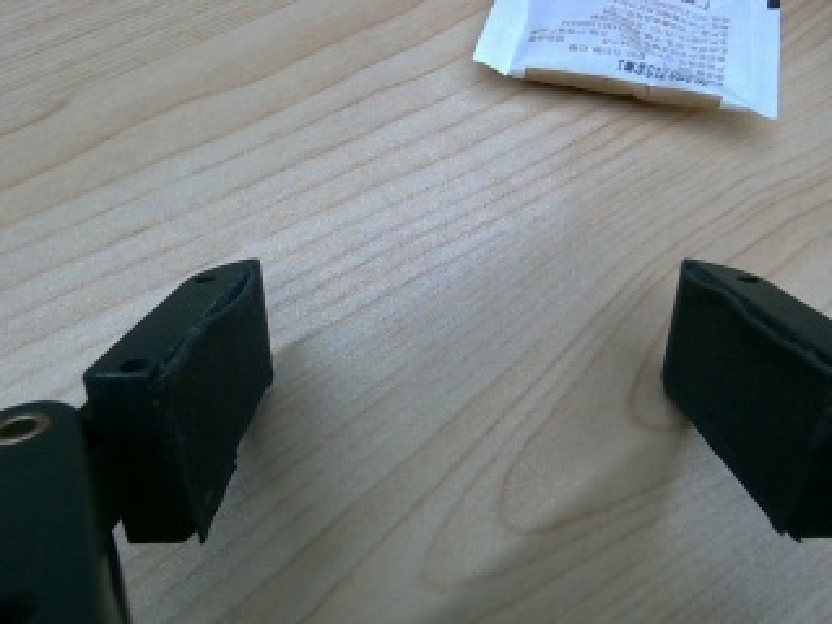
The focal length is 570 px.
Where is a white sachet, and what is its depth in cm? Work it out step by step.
Pixel: (646, 50)
Endpoints: (474, 59), (778, 59)
Size in the image = 778 - 474 = 304 px
True size ≈ 6.9 cm
Depth = focal length * true size / size in the image = 570 * 6.9 / 304 = 12.9 cm
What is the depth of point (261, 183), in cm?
12.0
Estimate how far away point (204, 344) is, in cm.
7.2
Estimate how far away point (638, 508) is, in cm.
9.4
